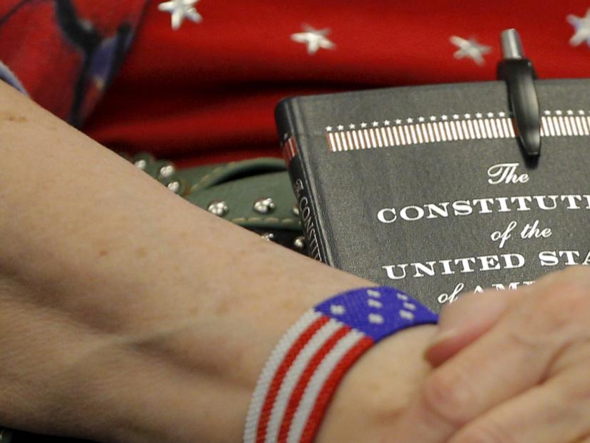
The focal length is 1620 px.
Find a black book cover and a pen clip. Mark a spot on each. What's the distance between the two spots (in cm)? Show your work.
Black book cover: pixel (485, 192), depth ≈ 45.9 cm
Pen clip: pixel (520, 94), depth ≈ 46.9 cm
Difference in the image plane ≈ 3.1 cm
Depth difference = 46.9 - 45.9 = 1.0 cm
Straight-line distance = √(difference in the image plane² + depth difference²) = √(3.1² + 1.0²) = 3.3 cm
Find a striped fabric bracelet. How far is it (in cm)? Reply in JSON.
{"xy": [317, 376], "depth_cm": 40.4}
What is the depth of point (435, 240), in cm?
45.1
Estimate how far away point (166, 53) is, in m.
0.50
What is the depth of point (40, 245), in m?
0.42
